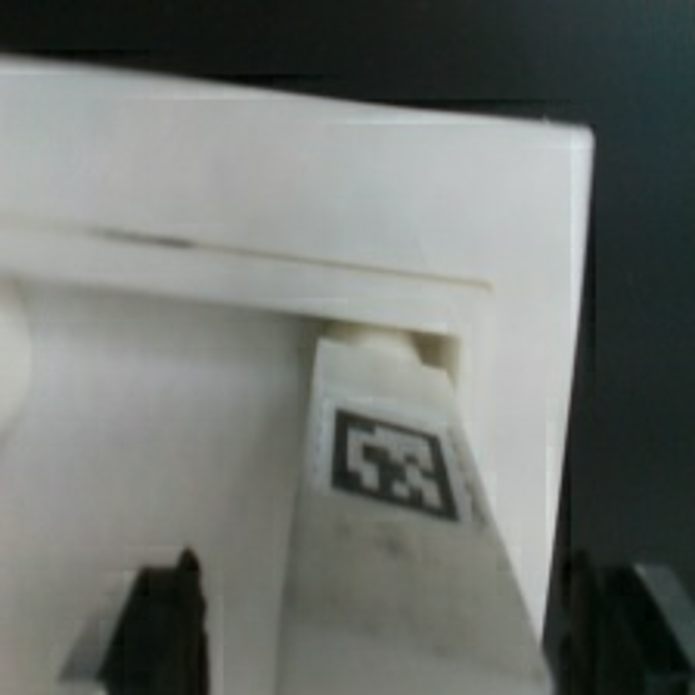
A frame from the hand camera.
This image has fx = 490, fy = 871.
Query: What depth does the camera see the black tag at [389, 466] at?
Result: 8.6 centimetres
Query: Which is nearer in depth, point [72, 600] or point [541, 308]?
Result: Point [541, 308]
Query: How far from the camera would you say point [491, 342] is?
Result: 11.6 centimetres
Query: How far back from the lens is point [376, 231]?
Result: 11.2 centimetres
